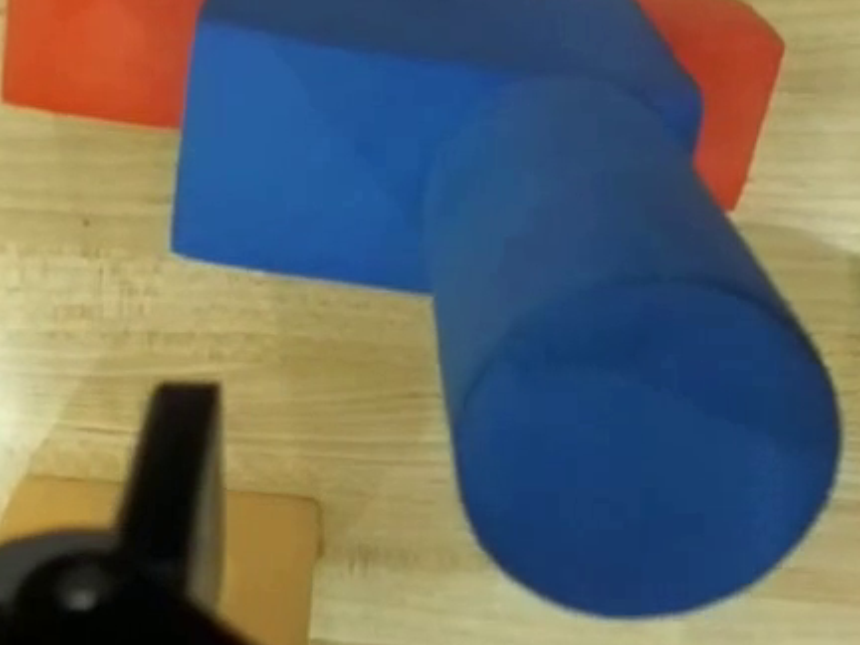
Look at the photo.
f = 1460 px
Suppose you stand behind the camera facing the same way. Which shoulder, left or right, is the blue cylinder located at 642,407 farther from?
Left
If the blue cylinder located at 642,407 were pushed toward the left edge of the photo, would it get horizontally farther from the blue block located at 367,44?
No
